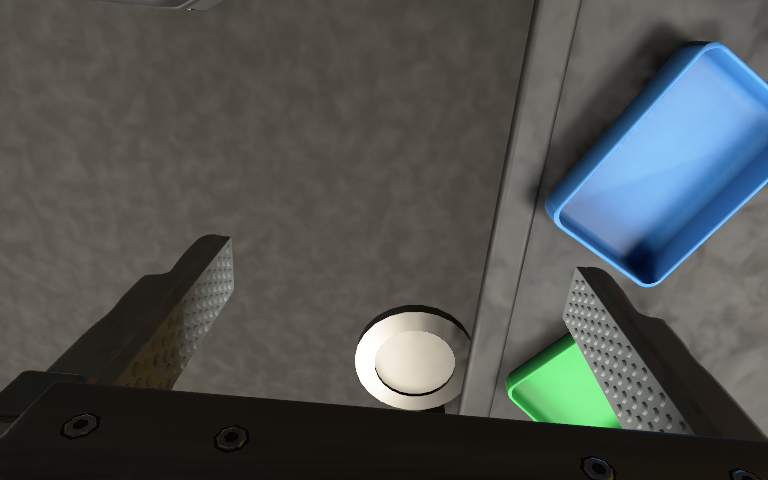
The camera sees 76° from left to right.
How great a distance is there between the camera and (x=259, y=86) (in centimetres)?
106.6

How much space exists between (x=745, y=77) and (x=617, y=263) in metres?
0.126

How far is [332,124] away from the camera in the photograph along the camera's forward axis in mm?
1093

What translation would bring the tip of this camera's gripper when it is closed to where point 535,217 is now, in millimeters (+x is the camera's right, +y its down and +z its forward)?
(98, -28, 174)

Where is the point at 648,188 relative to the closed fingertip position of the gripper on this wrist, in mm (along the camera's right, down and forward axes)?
(168, -46, 160)

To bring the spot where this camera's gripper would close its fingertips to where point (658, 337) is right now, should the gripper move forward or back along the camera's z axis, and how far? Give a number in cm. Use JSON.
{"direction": "back", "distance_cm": 4.1}

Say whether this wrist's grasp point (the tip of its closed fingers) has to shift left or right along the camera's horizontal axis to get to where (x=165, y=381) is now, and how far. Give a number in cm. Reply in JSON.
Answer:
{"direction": "left", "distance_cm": 5.8}

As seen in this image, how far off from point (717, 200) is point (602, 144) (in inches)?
3.49

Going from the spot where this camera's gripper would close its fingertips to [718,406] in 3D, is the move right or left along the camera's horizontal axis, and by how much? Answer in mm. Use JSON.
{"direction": "right", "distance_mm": 62}

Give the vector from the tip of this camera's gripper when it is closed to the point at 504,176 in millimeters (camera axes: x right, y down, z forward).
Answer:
(73, -54, 160)

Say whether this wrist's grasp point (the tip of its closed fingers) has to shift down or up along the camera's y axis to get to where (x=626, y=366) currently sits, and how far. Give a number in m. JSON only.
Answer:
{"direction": "down", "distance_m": 0.019}

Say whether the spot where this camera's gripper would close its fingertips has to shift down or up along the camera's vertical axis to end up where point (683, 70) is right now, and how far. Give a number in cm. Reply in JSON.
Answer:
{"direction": "up", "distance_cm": 10.5}

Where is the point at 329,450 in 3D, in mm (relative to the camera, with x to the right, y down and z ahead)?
(-7, 29, 67)

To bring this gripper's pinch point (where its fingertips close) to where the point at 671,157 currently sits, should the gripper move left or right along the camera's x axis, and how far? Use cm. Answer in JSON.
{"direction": "right", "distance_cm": 17.8}

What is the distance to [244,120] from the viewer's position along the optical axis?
1.096m

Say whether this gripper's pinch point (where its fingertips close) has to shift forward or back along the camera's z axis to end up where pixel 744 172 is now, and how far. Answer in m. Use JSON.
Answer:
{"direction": "forward", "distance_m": 0.147}

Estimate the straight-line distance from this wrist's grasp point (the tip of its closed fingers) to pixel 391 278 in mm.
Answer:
1082

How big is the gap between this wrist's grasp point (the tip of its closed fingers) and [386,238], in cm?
103.5

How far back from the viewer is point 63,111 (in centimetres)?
110.3

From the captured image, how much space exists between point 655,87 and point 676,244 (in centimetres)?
10.6
